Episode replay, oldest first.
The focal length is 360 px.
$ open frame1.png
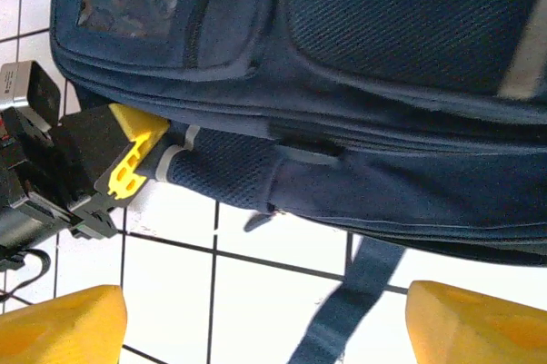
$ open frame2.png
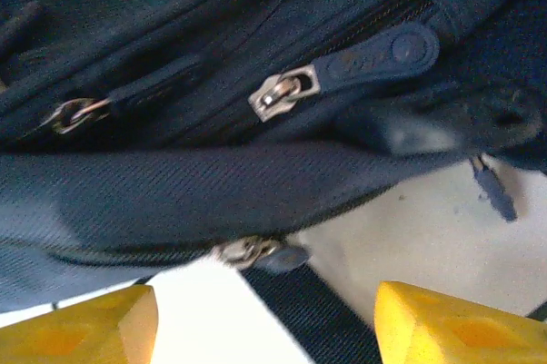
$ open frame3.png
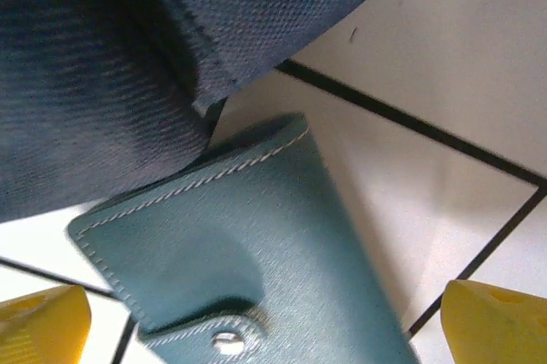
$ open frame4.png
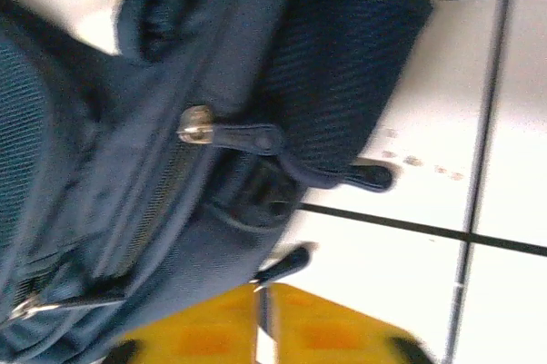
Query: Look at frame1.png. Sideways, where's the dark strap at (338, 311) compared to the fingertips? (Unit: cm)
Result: That's 4.8 cm right.
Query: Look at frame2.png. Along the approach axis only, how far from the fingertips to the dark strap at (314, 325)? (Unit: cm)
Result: About 2.5 cm along the axis.
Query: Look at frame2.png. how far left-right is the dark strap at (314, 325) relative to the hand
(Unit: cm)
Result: My estimate is 2.0 cm right.
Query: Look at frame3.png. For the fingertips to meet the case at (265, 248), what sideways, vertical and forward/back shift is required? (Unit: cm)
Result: The move is 0.1 cm right, 1.1 cm up and 0.8 cm forward.
